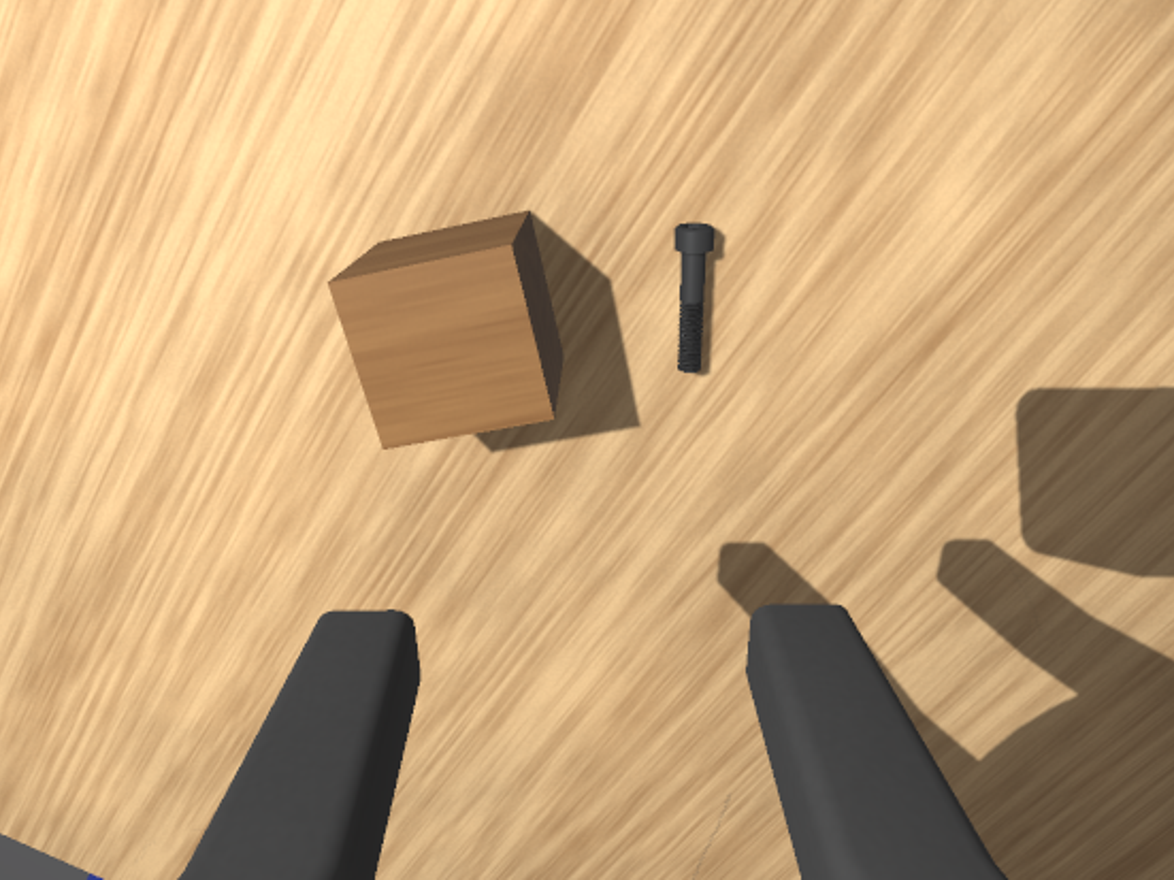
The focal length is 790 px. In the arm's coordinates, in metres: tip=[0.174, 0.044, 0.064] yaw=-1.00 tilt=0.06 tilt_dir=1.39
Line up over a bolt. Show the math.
Bolt: pixel (691, 290)
Spot straight below the gripper: (597, 335)
Error right in the image: about 0.019 m
Error up in the image: about 0.011 m
Image right, in the arm's axes = (cos(yaw), sin(yaw)) = (cos(-1.00), sin(-1.00)) = (0.540, -0.841)
Image up, in the arm's axes = (-sin(yaw), cos(yaw)) = (0.841, 0.540)
Move = error right * image right + error up * image up = 0.019 * (0.540, -0.841) + 0.011 * (0.841, 0.540) = (0.020, -0.010) m
New position = tip + move = (0.174, 0.044) + (0.020, -0.010) = (0.194, 0.034) m
Distance to move = sqrt(0.020^2 + (-0.010)^2) = 0.022 m
Lined up before moving (within 0.02 m)? 0.022 >= 0.02, so no
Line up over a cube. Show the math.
Cube: pixel (452, 331)
Spot straight below the gripper: (597, 335)
Error right in the image: about -0.024 m
Error up in the image: about 0.012 m
Image right, in the arm's axes = (cos(yaw), sin(yaw)) = (cos(-1.00), sin(-1.00)) = (0.540, -0.841)
Image up, in the arm's axes = (-sin(yaw), cos(yaw)) = (0.841, 0.540)
Move = error right * image right + error up * image up = -0.024 * (0.540, -0.841) + 0.012 * (0.841, 0.540) = (-0.003, 0.027) m
New position = tip + move = (0.174, 0.044) + (-0.003, 0.027) = (0.171, 0.071) m
Distance to move = sqrt((-0.003)^2 + 0.027^2) = 0.027 m
Lined up before moving (within 0.02 m)? 0.027 >= 0.02, so no
